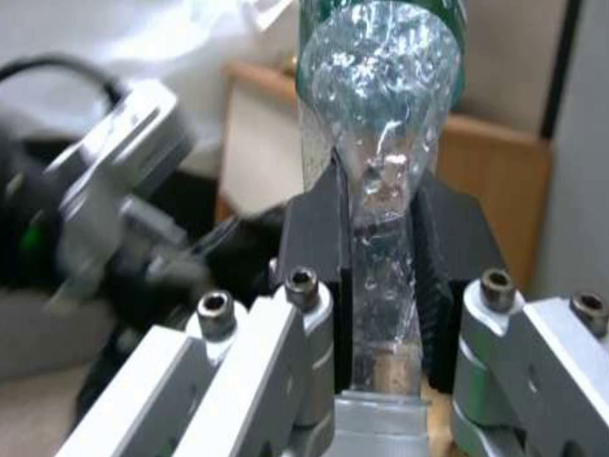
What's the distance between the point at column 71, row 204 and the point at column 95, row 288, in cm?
That's roughly 3.4 cm.

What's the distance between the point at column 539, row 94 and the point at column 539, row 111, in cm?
That's roughly 1.9 cm.

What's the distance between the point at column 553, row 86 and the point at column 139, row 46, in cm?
That's roughly 59.5 cm.

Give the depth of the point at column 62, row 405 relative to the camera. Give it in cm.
Somewhere near 67.8 cm.

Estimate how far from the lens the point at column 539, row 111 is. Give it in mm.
The point at column 539, row 111 sits about 556 mm away.

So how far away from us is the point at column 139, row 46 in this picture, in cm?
That's 65.3 cm.

